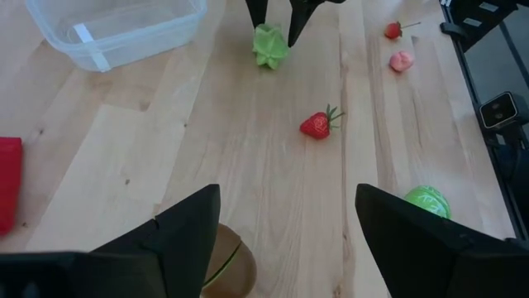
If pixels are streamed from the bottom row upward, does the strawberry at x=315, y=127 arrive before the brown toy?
no

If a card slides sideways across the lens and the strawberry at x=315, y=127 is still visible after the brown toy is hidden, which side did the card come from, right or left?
left

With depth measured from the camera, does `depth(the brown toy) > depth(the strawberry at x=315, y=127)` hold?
no

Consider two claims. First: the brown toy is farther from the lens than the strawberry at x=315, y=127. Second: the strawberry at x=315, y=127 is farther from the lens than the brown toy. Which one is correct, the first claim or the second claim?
the second claim

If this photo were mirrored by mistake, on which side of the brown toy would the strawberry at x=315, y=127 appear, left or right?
left

